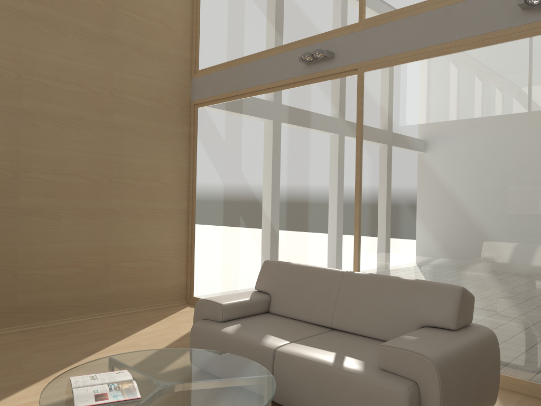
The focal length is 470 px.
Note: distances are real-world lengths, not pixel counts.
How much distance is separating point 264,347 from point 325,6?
3.46 m

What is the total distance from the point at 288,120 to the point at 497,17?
221cm

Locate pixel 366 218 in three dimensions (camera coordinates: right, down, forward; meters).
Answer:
(0.89, 0.14, 4.36)

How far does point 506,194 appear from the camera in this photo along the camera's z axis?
11.5 feet

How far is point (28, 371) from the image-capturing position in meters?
3.64

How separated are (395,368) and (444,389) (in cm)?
27

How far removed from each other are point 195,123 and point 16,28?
7.51ft

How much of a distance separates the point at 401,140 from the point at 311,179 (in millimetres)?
1065

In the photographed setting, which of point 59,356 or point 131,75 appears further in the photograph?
point 131,75

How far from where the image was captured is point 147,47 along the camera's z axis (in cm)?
578

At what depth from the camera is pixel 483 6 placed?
3658 mm

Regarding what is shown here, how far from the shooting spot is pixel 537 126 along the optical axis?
3.38 metres

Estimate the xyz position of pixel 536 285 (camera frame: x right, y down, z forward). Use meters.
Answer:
(1.91, 0.59, 3.36)

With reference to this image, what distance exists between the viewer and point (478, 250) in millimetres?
3647

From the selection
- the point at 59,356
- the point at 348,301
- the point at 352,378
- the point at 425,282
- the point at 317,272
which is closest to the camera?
the point at 352,378

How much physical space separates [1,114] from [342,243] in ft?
11.8

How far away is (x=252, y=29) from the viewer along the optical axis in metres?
5.51

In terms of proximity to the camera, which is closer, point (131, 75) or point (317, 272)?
point (317, 272)

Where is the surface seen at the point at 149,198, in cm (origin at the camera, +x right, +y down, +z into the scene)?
(-151, -6, 583)

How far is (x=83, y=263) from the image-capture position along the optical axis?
524cm

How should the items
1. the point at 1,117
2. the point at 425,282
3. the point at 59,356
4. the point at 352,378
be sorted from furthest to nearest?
the point at 1,117 → the point at 59,356 → the point at 425,282 → the point at 352,378

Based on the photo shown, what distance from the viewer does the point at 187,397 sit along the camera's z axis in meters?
2.31

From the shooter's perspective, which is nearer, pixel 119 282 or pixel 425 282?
pixel 425 282
